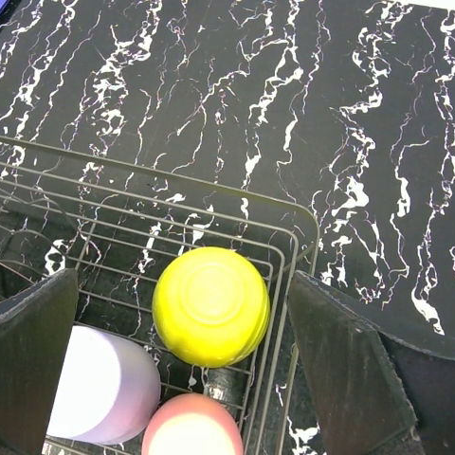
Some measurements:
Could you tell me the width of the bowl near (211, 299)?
10.0 cm.

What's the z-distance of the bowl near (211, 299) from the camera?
30.0 cm.

